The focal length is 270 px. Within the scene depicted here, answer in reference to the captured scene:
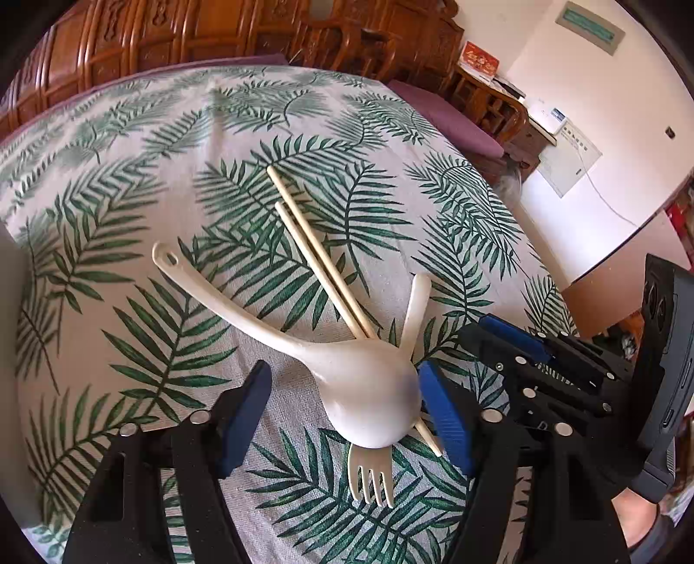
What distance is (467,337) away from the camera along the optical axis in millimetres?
158

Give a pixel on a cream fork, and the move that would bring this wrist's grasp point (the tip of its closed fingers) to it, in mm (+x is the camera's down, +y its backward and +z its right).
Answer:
[371, 458], offset (50, 11, 13)

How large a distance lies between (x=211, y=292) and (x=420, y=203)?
7.74 inches

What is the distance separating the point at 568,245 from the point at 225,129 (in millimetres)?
1684

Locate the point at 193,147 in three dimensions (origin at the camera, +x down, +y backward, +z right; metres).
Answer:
(-0.135, -0.187, -0.141)

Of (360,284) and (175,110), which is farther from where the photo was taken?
(175,110)

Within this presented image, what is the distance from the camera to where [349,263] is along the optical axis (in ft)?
0.573

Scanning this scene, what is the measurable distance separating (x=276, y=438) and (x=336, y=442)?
0.030m

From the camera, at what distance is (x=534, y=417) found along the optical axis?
0.089m

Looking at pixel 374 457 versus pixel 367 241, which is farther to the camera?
pixel 367 241

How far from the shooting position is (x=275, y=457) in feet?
0.351

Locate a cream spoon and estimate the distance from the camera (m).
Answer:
[364,391], 0.114 m

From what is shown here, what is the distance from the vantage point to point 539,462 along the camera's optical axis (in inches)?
2.34

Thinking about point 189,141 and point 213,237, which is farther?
point 189,141

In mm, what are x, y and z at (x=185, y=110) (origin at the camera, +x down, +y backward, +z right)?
(-218, -216, -190)

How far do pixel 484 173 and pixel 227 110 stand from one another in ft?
3.348

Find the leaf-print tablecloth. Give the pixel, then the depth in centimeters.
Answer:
(130, 195), 14.5 centimeters

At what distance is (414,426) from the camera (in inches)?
5.25

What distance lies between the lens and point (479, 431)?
0.230ft

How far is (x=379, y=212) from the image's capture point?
0.689 ft
